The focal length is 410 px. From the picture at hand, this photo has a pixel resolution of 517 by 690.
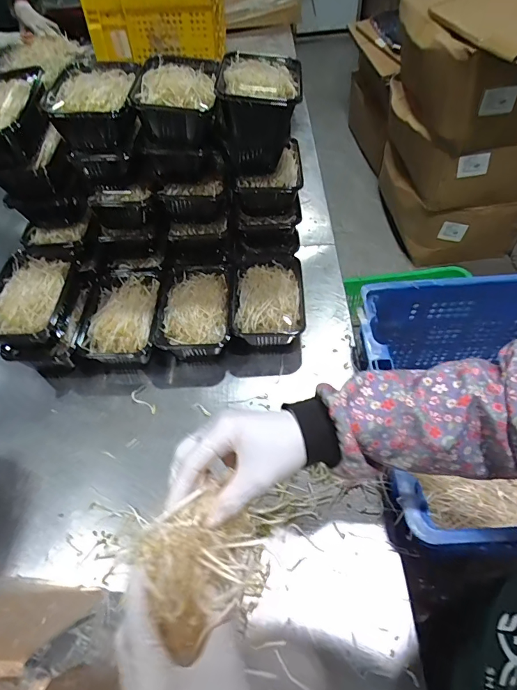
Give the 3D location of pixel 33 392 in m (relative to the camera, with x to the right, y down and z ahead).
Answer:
(-0.381, 0.081, 0.688)

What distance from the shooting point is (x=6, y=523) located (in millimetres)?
569

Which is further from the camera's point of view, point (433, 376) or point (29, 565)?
point (29, 565)

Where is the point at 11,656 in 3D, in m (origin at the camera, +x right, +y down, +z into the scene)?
(-0.191, 0.240, 0.314)

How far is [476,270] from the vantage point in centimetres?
193.7

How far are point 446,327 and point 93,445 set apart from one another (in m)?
0.65

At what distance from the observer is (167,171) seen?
2.167 ft

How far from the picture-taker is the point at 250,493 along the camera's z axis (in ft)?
1.06

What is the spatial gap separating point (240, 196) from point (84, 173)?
9.71 inches

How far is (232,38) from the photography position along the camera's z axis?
1527 mm

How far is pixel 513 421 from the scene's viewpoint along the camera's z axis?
331 millimetres

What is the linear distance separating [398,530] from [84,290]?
2.083 ft

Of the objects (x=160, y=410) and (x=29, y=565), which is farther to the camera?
(x=160, y=410)

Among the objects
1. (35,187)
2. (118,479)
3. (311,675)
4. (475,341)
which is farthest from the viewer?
(475,341)

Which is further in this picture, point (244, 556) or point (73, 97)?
point (73, 97)

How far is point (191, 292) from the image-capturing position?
0.71 metres

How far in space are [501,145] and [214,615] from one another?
1724 mm

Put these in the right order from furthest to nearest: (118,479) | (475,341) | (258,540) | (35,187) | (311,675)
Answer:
1. (475,341)
2. (35,187)
3. (118,479)
4. (258,540)
5. (311,675)

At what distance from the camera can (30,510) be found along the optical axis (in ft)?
1.88

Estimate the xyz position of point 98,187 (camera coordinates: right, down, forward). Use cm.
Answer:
(-26.0, -25.5, 66.1)

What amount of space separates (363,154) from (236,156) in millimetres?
2024

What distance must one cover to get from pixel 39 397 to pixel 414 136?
152.4 centimetres

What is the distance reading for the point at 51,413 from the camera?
658mm
